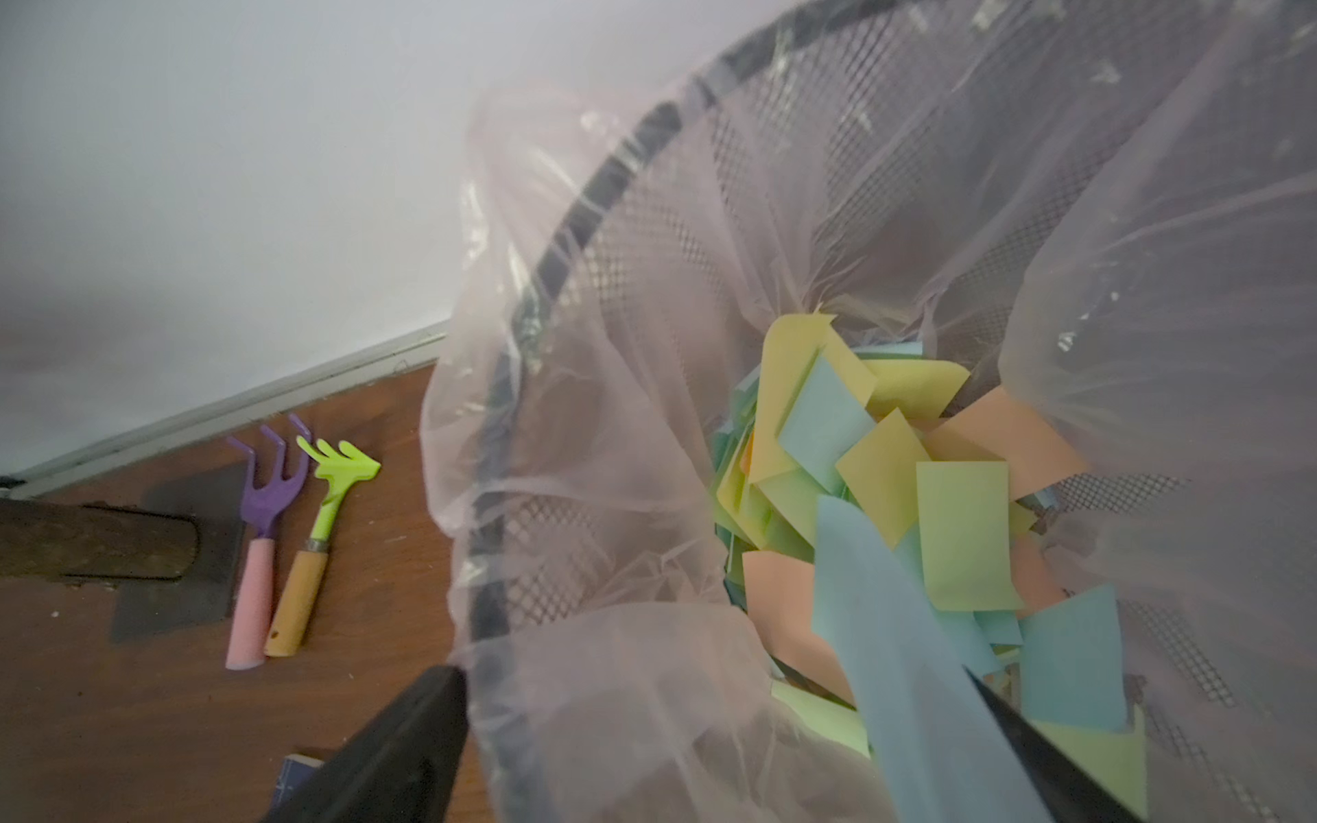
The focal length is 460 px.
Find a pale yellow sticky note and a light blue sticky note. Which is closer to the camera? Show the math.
Pale yellow sticky note: at (875, 470), depth: about 24.4 cm
Light blue sticky note: at (953, 773), depth: about 7.3 cm
Depths: 7.3 < 24.4
Closer: light blue sticky note
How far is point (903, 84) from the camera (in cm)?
14.6
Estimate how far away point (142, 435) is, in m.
0.52
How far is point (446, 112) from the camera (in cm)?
30.7
